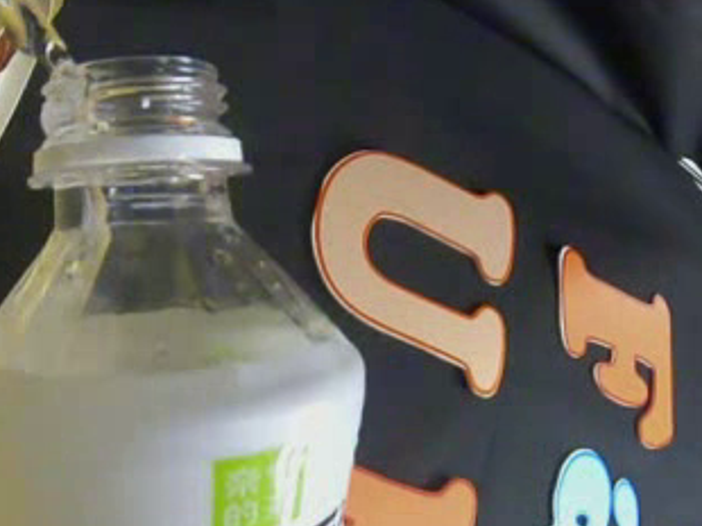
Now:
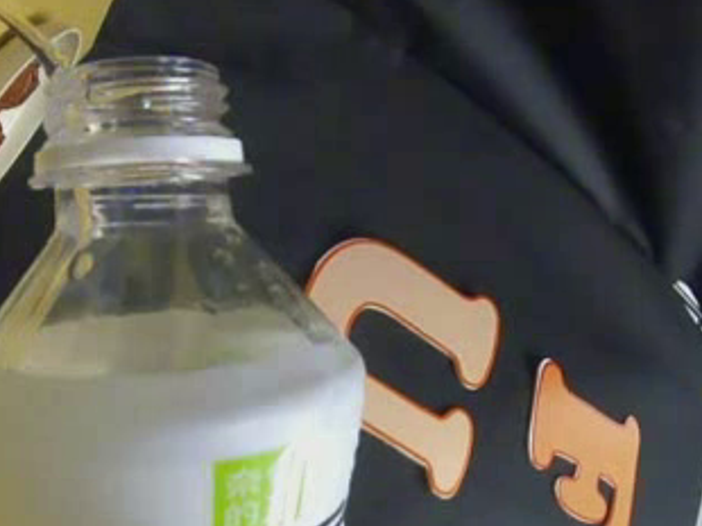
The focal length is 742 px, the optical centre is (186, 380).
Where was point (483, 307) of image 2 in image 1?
[495, 203]
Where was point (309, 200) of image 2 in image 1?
[306, 123]
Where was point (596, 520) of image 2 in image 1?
[639, 402]
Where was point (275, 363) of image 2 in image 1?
moved
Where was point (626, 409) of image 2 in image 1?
[651, 288]
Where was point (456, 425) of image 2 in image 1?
[486, 322]
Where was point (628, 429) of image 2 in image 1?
[657, 308]
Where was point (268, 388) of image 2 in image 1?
moved
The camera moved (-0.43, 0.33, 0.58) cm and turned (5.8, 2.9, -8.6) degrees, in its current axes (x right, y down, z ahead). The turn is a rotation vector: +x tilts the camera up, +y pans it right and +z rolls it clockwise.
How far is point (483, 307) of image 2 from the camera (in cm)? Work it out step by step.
In image 1: (495, 203)
Lens distortion: too large to triangulate
Depth by eye ≈ 88.2 cm
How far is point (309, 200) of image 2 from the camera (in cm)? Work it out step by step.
In image 1: (306, 123)
Lens distortion: too large to triangulate
Depth by eye ≈ 78.5 cm
